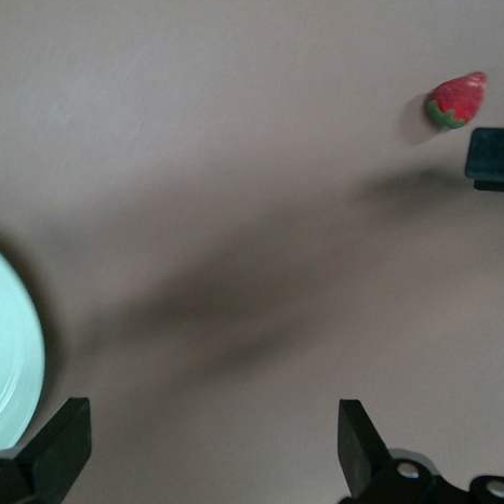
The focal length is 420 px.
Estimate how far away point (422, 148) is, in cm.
29.9
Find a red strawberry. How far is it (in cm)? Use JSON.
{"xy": [453, 103], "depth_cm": 28.2}
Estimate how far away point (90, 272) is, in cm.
26.7
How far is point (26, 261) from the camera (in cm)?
25.8
